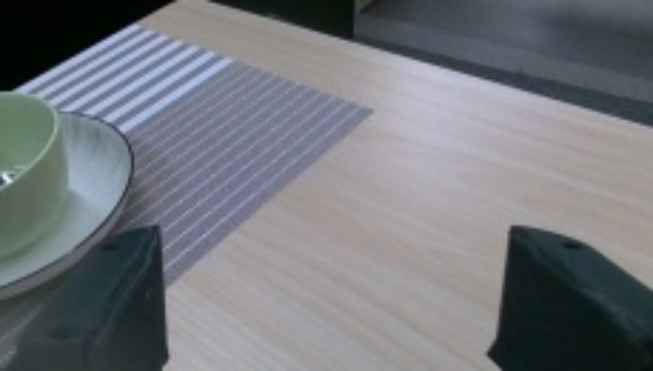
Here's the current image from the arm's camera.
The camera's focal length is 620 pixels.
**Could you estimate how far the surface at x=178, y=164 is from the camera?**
44.6 cm

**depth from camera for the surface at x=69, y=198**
41.4 cm

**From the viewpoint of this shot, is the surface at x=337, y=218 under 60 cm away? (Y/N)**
Y

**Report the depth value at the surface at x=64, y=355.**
6.5 cm

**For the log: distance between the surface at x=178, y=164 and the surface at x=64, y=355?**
39.1 cm

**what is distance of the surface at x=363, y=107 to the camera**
48.3 cm

